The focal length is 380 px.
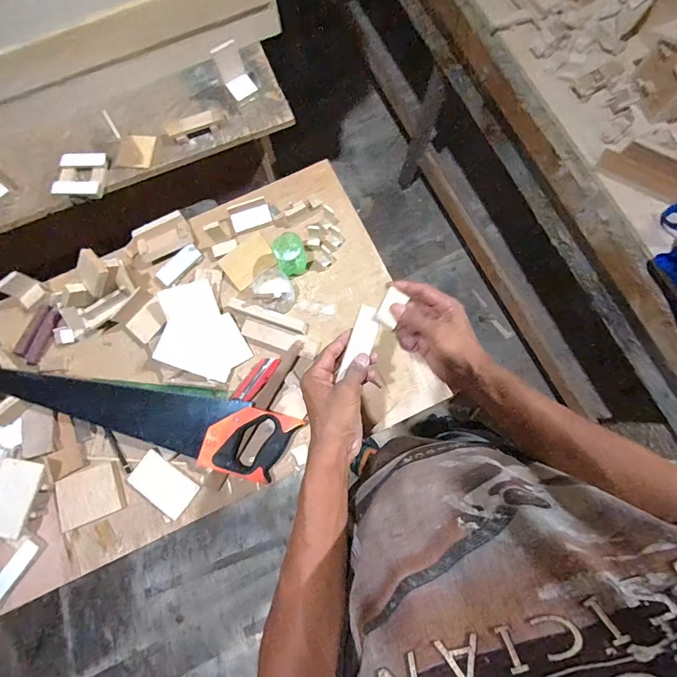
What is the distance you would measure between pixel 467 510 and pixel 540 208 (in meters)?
0.87

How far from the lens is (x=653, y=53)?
74.4 cm

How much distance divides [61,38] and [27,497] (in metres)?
0.81

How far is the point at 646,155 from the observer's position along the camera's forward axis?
0.73m

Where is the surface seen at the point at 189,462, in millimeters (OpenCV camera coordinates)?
(-250, 207, 631)

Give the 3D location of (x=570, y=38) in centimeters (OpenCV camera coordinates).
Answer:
(48.8, -63.3, 79.5)

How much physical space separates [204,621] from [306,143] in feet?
5.92

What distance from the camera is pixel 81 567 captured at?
0.60 meters

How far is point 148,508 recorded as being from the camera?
0.63m

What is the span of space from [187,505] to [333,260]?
492mm

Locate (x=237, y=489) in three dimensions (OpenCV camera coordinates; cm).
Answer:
(-16.9, 25.3, 63.2)

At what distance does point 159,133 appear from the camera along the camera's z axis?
2.508 ft

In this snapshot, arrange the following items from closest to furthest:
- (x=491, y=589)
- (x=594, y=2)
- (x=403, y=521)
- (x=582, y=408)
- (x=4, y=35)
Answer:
1. (x=491, y=589)
2. (x=403, y=521)
3. (x=4, y=35)
4. (x=594, y=2)
5. (x=582, y=408)

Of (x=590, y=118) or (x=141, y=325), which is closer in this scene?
(x=141, y=325)

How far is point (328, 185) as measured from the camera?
74.2cm

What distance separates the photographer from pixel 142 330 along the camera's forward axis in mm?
681

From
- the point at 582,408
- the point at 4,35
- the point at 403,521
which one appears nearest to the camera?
the point at 403,521

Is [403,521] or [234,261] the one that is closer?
[403,521]

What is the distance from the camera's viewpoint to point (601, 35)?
2.601 feet

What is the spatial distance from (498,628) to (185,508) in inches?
21.61

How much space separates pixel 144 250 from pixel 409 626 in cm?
70.7

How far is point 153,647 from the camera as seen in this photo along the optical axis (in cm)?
123.4

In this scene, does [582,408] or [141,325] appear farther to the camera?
[582,408]
